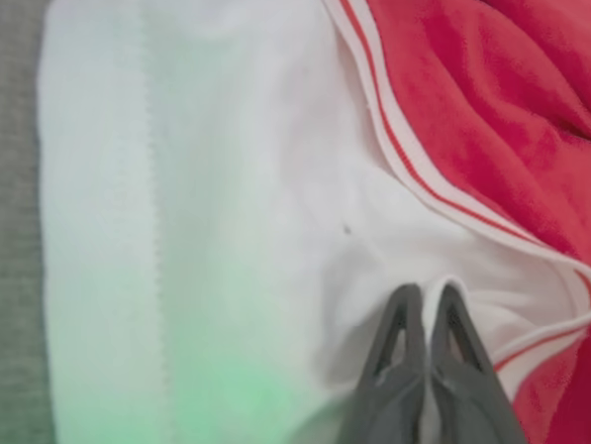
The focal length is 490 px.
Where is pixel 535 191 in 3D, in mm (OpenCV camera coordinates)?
(78, -10, 149)

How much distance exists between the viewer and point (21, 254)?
0.11 meters

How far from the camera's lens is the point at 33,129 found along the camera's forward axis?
0.12m

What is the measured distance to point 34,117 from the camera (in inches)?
4.93

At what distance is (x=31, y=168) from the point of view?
11.9 cm

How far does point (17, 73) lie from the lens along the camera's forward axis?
0.424 feet

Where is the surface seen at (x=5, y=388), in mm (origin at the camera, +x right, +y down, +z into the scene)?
(-51, 30, 101)

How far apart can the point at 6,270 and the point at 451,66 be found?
0.453ft

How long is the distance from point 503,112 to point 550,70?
0.03 metres

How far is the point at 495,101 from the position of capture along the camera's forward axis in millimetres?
164

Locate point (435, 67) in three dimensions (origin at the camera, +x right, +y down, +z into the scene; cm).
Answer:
(4.6, -5.3, 16.2)

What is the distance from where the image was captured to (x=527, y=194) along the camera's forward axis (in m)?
0.15

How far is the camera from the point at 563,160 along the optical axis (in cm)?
16.4

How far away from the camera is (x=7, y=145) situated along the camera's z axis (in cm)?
12.1
